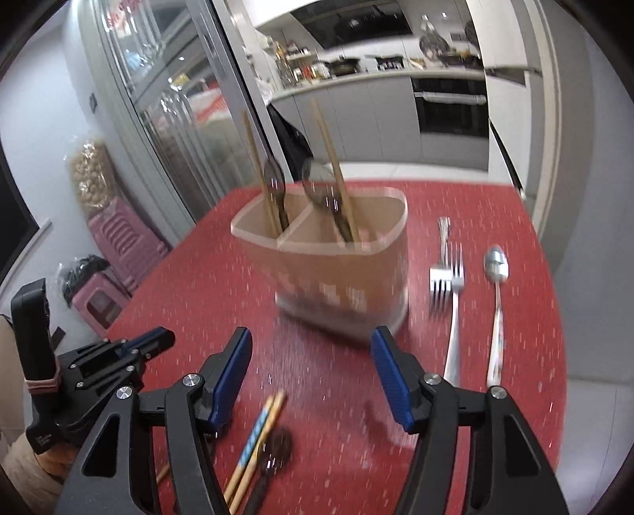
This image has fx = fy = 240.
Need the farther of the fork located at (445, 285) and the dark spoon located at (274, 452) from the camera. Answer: the fork
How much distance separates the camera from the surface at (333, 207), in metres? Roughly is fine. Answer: ~0.22 m
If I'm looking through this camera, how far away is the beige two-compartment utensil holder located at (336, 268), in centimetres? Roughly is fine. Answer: ~17 cm
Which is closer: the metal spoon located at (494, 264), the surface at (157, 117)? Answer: the metal spoon located at (494, 264)
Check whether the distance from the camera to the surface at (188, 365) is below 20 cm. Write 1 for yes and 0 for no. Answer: 0
